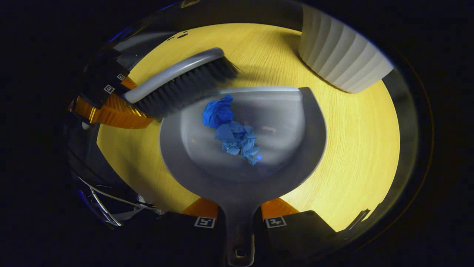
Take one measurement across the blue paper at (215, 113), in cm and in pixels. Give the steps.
True span ≈ 3.8 cm
Edges: (202, 119), (230, 107)
Span in pixels = √((230 − 202)² + (119 − 107)²) = 30 px
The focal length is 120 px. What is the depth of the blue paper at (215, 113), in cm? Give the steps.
Distance from the camera = focal length × true span / span in pixels = 120 × 3.8 / 30 = 15.2 cm
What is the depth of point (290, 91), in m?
0.135
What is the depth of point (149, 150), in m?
0.165
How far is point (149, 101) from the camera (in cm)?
9.6
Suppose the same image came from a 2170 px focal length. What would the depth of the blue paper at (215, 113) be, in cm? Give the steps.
Distance from the camera = focal length × true span / span in pixels = 2170 × 3.8 / 30 = 274.9 cm
